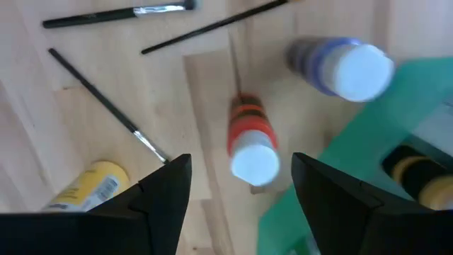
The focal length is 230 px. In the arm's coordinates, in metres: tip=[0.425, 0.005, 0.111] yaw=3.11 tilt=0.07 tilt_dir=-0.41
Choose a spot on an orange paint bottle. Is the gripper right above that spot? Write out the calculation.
Orange paint bottle: at (249, 142)
Spot straight below the gripper: (247, 150)
Offset right in the picture: about 0.001 m
Offset up in the picture: about 0.003 m
Picture right, in the arm's axes = (cos(yaw), sin(yaw)) = (cos(3.11), sin(3.11)) = (-1.000, 0.032)
Picture up, in the arm's axes = (-sin(yaw), cos(yaw)) = (-0.032, -1.000)
Move = offset right * picture right + offset up * picture up = 0.001 * (-1.000, 0.032) + 0.003 * (-0.032, -1.000) = (-0.001, -0.003) m
Goal = tip + move = (0.425, 0.005) + (-0.001, -0.003) = (0.424, 0.002) m
Length of the move = sqrt((-0.001)^2 + (-0.003)^2) = 0.003 m
Lined up (within 0.02 m)? 0.003 < 0.02, so yes
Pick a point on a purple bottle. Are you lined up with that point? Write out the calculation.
Purple bottle: at (340, 65)
Spot straight below the gripper: (247, 150)
Offset right in the picture: about 0.041 m
Offset up in the picture: about 0.045 m
Picture right, in the arm's axes = (cos(yaw), sin(yaw)) = (cos(3.11), sin(3.11)) = (-1.000, 0.032)
Picture up, in the arm's axes = (-sin(yaw), cos(yaw)) = (-0.032, -1.000)
Move = offset right * picture right + offset up * picture up = 0.041 * (-1.000, 0.032) + 0.045 * (-0.032, -1.000) = (-0.042, -0.044) m
Goal = tip + move = (0.425, 0.005) + (-0.042, -0.044) = (0.383, -0.039) m
Length of the move = sqrt((-0.042)^2 + (-0.044)^2) = 0.061 m
Lined up (within 0.02 m)? 0.061 >= 0.02, so no
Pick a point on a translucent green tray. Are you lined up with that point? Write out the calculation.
Translucent green tray: at (396, 106)
Spot straight below the gripper: (247, 150)
Offset right in the picture: about 0.115 m
Offset up in the picture: about 0.011 m
Picture right, in the arm's axes = (cos(yaw), sin(yaw)) = (cos(3.11), sin(3.11)) = (-1.000, 0.032)
Picture up, in the arm's axes = (-sin(yaw), cos(yaw)) = (-0.032, -1.000)
Move = offset right * picture right + offset up * picture up = 0.115 * (-1.000, 0.032) + 0.011 * (-0.032, -1.000) = (-0.115, -0.007) m
Goal = tip + move = (0.425, 0.005) + (-0.115, -0.007) = (0.310, -0.002) m
Length of the move = sqrt((-0.115)^2 + (-0.007)^2) = 0.115 m
Lined up (within 0.02 m)? 0.115 >= 0.02, so no
